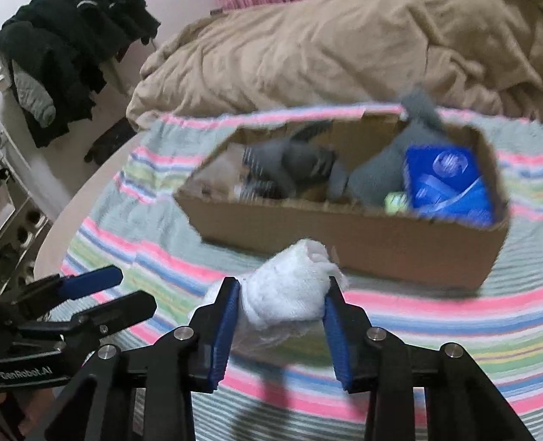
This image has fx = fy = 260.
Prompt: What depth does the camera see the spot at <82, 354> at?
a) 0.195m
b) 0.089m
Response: b

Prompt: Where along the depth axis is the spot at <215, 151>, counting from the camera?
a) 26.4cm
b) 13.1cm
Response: a

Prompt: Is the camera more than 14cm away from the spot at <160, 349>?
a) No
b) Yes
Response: a

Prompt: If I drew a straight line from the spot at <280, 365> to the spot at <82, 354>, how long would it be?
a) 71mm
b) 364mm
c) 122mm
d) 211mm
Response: c

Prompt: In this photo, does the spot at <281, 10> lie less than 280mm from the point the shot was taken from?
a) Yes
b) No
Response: b

